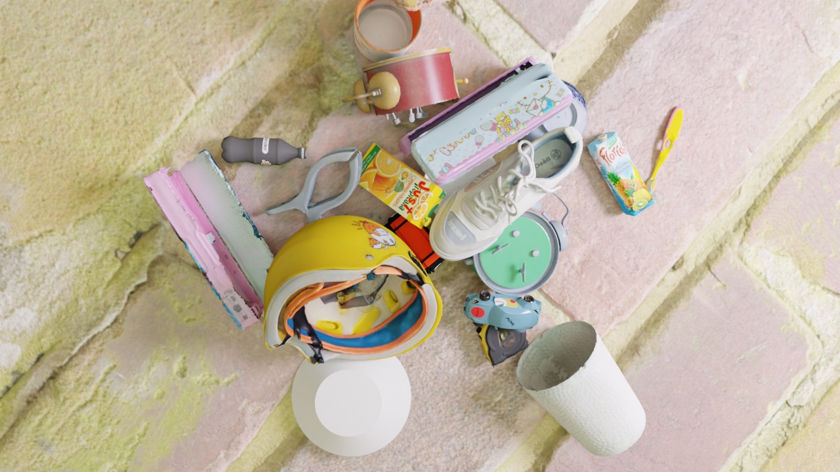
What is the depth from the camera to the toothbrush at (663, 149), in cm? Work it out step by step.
Edges: (680, 107), (650, 191)
Physical size across the line of sight ≈ 13.3 cm
Size in pixels = √((680 − 650)² + (191 − 107)²) = 89 px
Focal length ≈ 600 px
Depth = focal length × physical size / size in pixels = 600 × 13.3 / 89 = 89.7 cm
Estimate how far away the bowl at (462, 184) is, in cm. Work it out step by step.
Edges: (433, 210), (495, 160)
Physical size across the line of sight ≈ 11.3 cm
Size in pixels = √((495 − 433)² + (210 − 160)²) = 80 px
Depth = focal length × physical size / size in pixels = 600 × 11.3 / 80 = 84.8 cm
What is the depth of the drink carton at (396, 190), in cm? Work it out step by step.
Edges: (362, 158), (435, 208)
Physical size across the line of sight ≈ 11.9 cm
Size in pixels = √((435 − 362)² + (208 − 158)²) = 88 px
Depth = focal length × physical size / size in pixels = 600 × 11.9 / 88 = 81.1 cm
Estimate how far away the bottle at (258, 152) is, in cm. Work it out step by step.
Edges: (222, 149), (305, 153)
Physical size across the line of sight ≈ 11.3 cm
Size in pixels = √((305 − 222)² + (153 − 149)²) = 83 px
Depth = focal length × physical size / size in pixels = 600 × 11.3 / 83 = 81.7 cm
